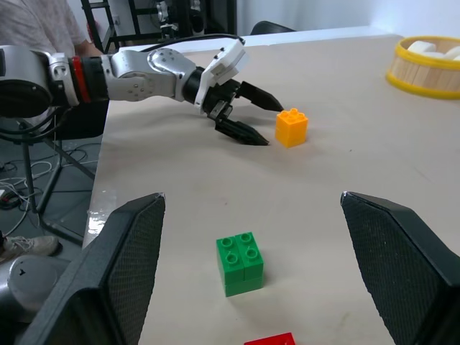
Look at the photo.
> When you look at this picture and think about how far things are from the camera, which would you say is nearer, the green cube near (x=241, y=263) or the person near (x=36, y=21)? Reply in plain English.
Of the green cube near (x=241, y=263) and the person near (x=36, y=21), the one in front from the camera's view is the green cube.
